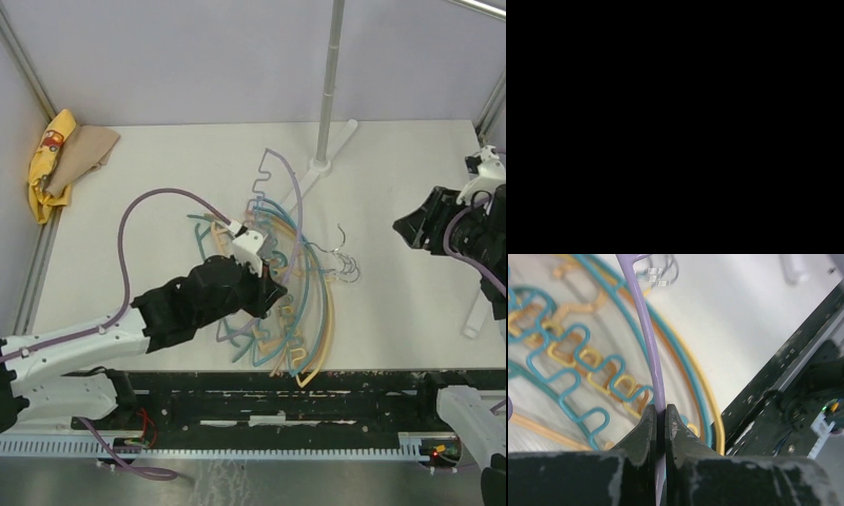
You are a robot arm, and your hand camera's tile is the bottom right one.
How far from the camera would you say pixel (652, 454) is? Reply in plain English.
Its depth is about 0.071 metres.
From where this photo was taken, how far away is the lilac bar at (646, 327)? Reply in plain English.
0.126 metres, roughly.
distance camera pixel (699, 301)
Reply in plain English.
Around 0.345 metres.
